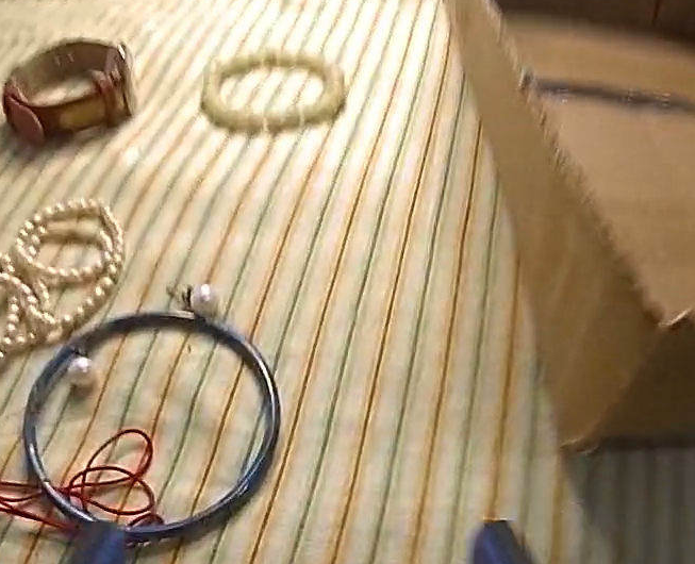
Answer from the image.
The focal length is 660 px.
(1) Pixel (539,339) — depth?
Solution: 18.3 centimeters
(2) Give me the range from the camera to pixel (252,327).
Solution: 18.9 centimeters
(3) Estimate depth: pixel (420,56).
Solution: 28.5 centimeters
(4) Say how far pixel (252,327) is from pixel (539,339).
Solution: 8.3 centimeters
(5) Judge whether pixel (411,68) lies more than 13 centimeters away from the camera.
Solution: yes
